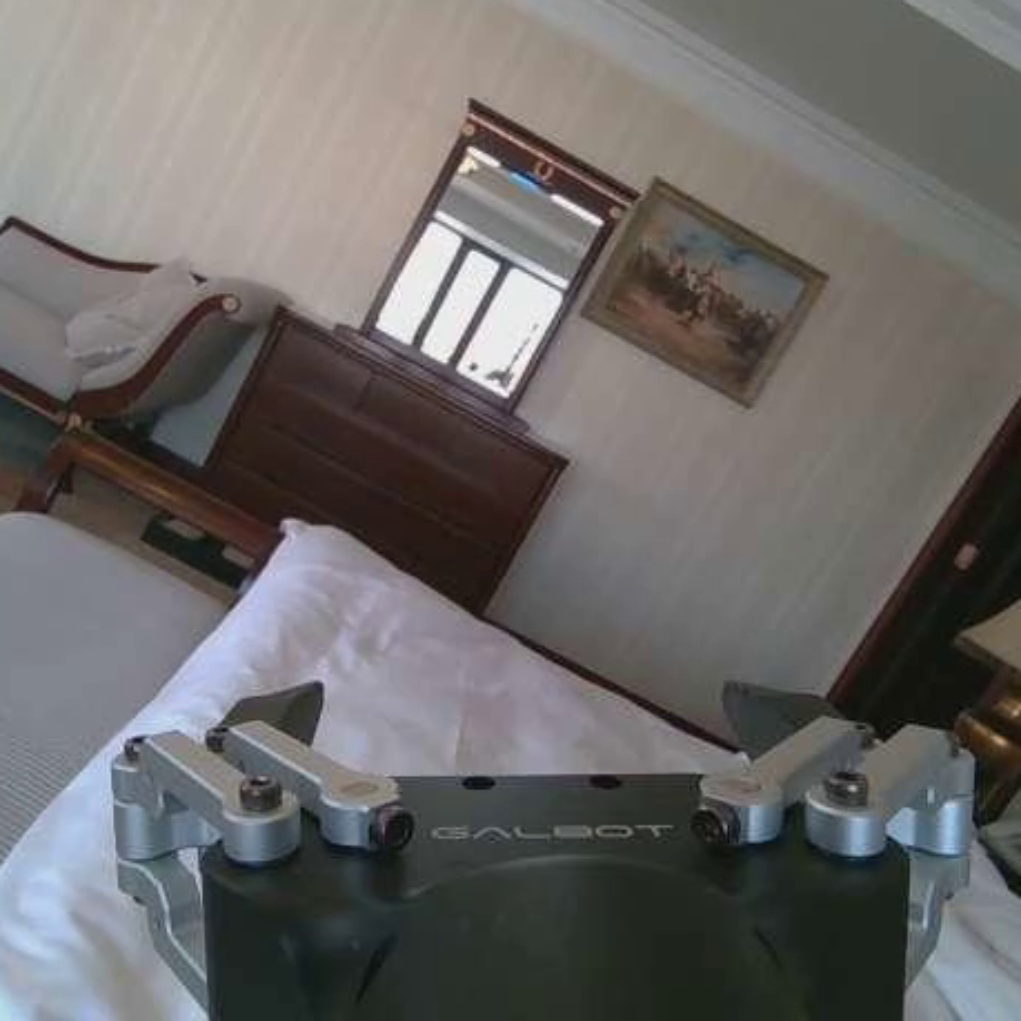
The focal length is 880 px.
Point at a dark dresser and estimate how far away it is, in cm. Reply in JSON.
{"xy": [336, 437], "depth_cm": 310.3}
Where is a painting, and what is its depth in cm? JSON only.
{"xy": [692, 288], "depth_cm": 347.0}
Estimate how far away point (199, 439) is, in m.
3.538
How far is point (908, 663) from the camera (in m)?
3.529
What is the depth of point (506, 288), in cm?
344.4
